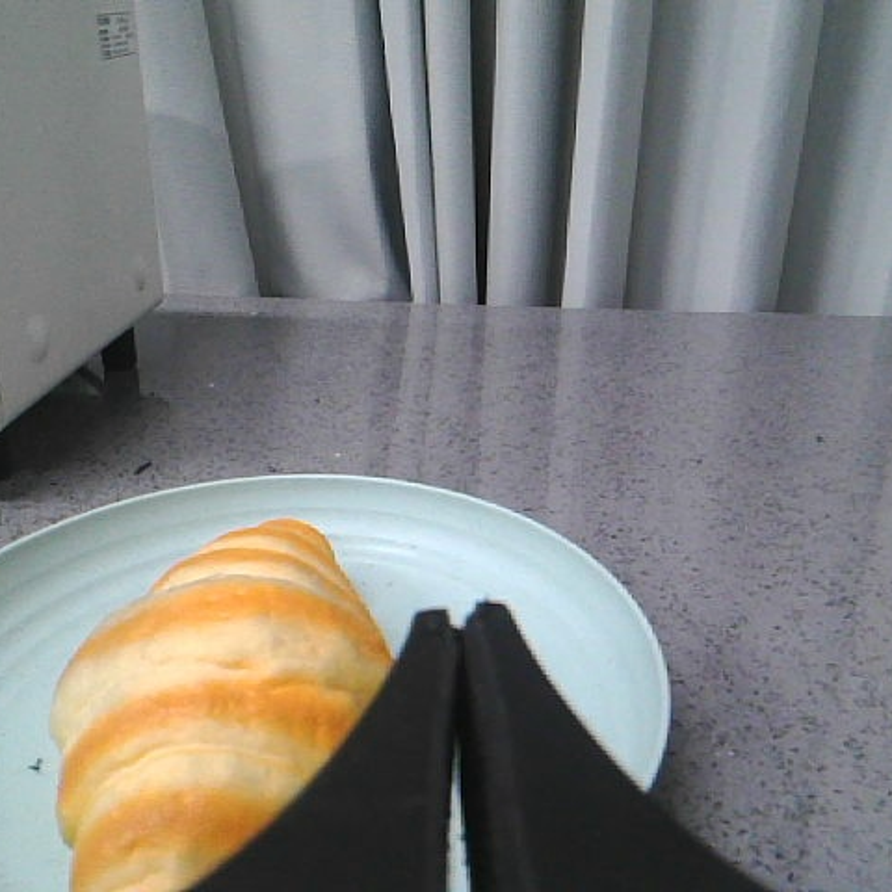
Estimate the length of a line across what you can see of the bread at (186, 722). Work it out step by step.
Real size ≈ 8.6 cm
Opposite edges: (60, 824), (353, 589)
Size in pixels = √((353 - 60)² + (824 - 589)²) = 376 px
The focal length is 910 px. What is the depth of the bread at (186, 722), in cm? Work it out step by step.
Depth = focal length · real size / size in pixels = 910 · 8.6 / 376 = 20.8 cm
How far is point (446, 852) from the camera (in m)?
0.066
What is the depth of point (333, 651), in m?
0.216
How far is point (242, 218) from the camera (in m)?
0.645
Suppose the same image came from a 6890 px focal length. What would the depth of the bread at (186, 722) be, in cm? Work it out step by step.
Depth = focal length · real size / size in pixels = 6890 · 8.6 / 376 = 157.6 cm
